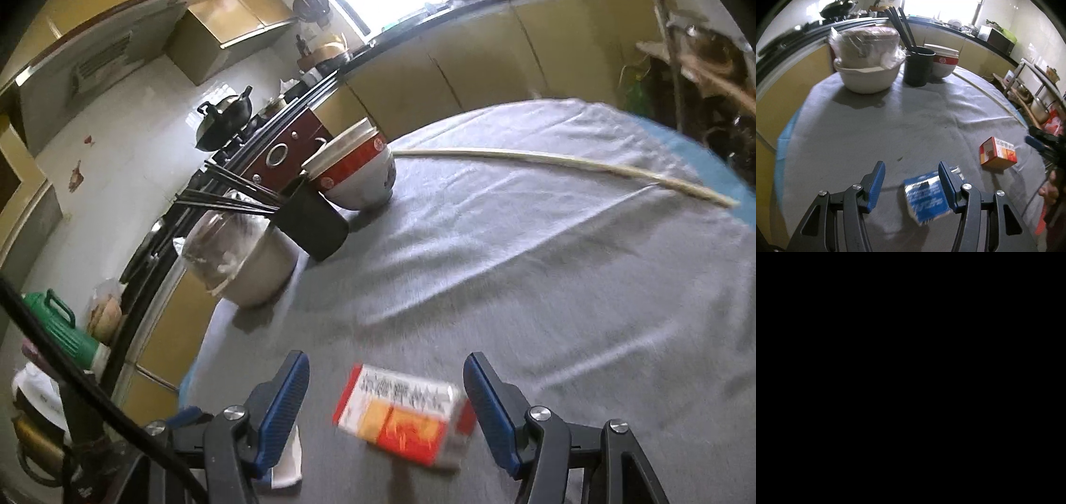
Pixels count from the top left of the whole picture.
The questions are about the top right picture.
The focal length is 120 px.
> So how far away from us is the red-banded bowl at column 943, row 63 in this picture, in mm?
309 millimetres
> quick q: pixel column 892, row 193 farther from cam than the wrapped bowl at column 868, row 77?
no
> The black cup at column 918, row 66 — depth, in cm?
28.7 centimetres
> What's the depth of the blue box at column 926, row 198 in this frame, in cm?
12.5 centimetres
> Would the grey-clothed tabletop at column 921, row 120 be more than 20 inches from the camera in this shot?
no
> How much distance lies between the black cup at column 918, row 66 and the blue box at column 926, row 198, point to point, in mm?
291 millimetres
